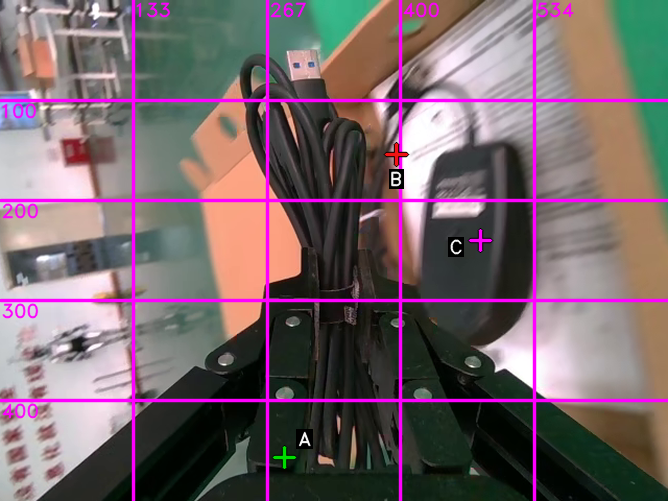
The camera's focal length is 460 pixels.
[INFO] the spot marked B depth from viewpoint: 29.0 cm
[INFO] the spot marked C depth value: 23.3 cm
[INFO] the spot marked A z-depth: 7.9 cm
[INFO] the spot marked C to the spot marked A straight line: 18.0 cm
